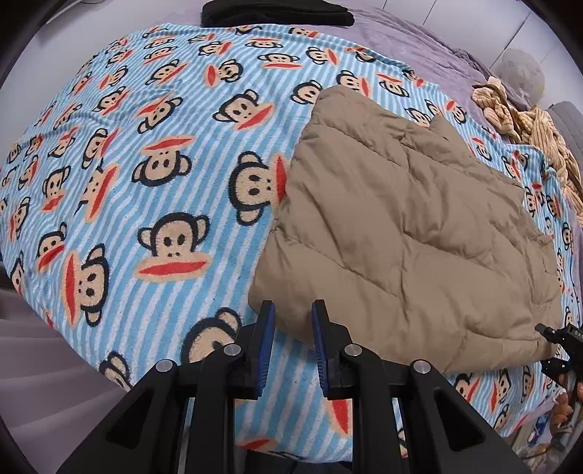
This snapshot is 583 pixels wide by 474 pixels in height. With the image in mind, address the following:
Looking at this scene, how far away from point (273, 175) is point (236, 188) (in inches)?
1.65

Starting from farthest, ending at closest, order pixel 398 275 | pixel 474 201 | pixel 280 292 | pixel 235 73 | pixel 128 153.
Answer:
pixel 235 73 > pixel 128 153 > pixel 474 201 > pixel 398 275 > pixel 280 292

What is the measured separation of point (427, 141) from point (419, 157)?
1.46 inches

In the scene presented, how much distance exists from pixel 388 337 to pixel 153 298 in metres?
0.188

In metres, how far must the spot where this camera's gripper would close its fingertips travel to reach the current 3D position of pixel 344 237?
0.058

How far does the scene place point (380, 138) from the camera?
184 mm

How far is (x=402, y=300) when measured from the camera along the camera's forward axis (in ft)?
0.493

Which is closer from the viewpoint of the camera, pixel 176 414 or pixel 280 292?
pixel 176 414

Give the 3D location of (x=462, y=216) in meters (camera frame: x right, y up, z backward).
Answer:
(0.162, 0.032, -0.169)

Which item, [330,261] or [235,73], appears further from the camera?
[235,73]

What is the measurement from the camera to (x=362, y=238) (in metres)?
0.150

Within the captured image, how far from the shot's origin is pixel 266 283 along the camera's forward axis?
0.138 meters

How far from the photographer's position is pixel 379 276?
5.95 inches

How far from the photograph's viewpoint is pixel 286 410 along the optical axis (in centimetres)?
15.2

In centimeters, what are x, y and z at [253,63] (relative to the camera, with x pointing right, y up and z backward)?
(-6.7, 31.3, -28.0)

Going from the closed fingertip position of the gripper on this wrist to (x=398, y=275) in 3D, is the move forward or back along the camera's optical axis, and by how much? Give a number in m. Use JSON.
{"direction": "forward", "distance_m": 0.026}

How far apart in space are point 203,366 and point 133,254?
0.166 metres

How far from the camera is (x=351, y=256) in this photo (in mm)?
148

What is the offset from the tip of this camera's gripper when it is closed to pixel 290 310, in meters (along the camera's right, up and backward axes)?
(-0.001, -0.003, -0.006)

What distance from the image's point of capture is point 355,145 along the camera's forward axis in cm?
17.1

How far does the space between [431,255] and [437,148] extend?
5.49 inches

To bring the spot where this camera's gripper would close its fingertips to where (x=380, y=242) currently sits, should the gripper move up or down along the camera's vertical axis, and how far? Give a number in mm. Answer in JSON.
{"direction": "up", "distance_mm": 40}

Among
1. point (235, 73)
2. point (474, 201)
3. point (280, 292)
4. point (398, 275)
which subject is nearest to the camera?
point (280, 292)

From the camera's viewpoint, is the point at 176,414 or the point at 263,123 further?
the point at 263,123

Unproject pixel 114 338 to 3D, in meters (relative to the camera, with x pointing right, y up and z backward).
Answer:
(-0.154, -0.076, -0.136)

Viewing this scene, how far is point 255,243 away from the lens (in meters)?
0.206

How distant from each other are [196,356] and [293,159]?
174 mm
